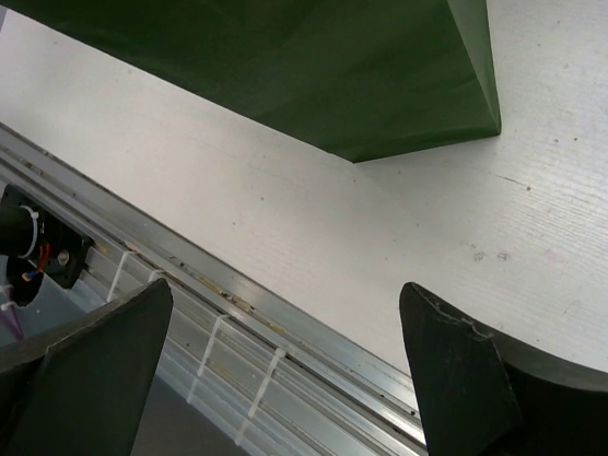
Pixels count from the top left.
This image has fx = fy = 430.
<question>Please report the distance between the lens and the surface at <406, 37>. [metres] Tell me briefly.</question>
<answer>From where the picture was taken, the surface at <406, 37> is about 0.169 metres away.</answer>
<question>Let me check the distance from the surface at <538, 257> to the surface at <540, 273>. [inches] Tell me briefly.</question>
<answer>The distance from the surface at <538, 257> to the surface at <540, 273> is 0.4 inches.</answer>
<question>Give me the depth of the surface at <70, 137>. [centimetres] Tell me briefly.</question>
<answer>From where the picture was taken, the surface at <70, 137> is about 54.1 centimetres away.</answer>
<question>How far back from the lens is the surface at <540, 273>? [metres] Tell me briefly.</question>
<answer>The surface at <540, 273> sits 0.277 metres from the camera.</answer>
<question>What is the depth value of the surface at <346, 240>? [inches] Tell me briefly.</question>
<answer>In camera coordinates, the surface at <346, 240> has a depth of 13.6 inches.</answer>
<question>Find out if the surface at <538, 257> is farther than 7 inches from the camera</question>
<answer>Yep</answer>
